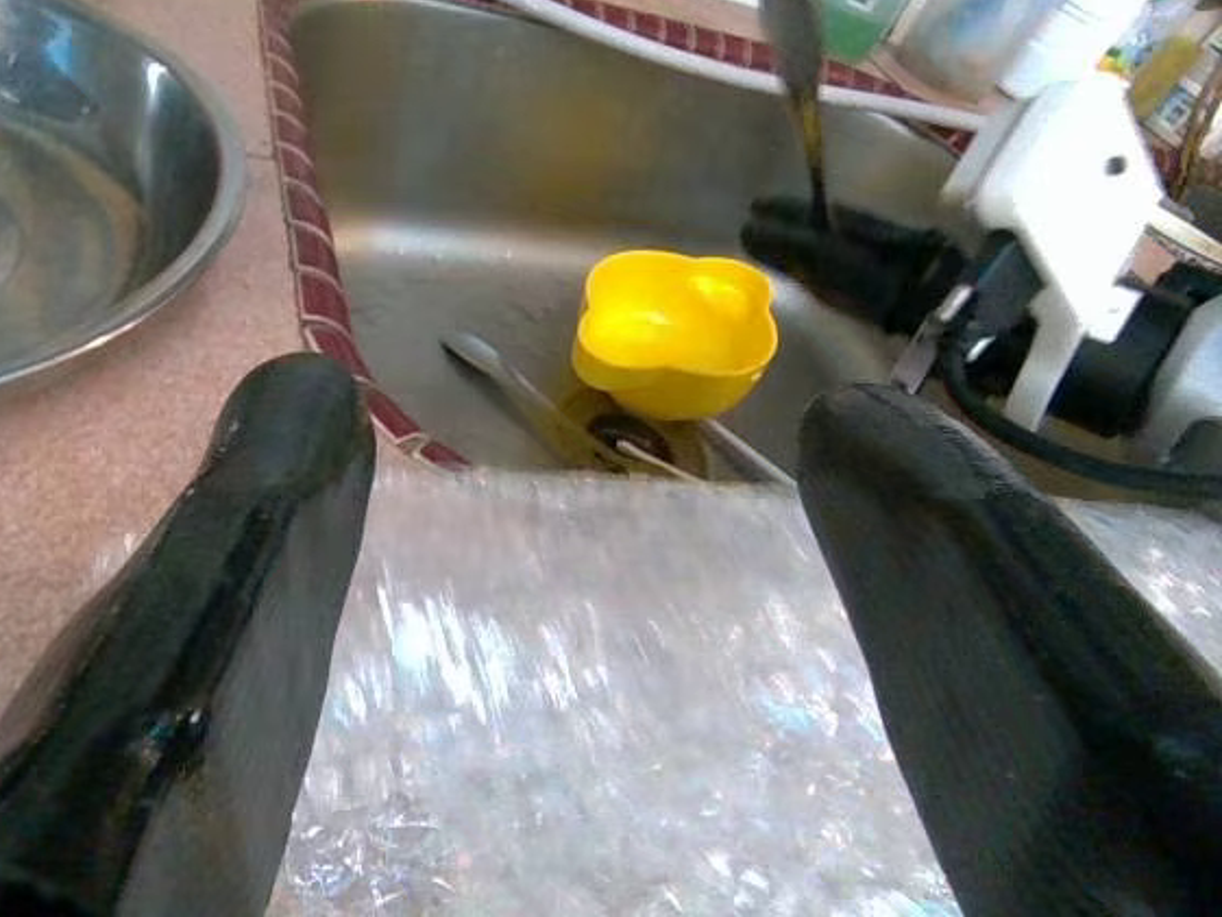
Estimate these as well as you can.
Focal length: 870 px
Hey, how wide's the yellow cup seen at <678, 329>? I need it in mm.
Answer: 109 mm
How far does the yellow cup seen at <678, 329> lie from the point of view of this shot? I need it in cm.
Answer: 47.7 cm
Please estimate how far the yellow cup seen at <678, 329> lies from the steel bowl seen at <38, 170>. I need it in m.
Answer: 0.334 m
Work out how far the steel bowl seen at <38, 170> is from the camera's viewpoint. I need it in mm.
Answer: 209 mm
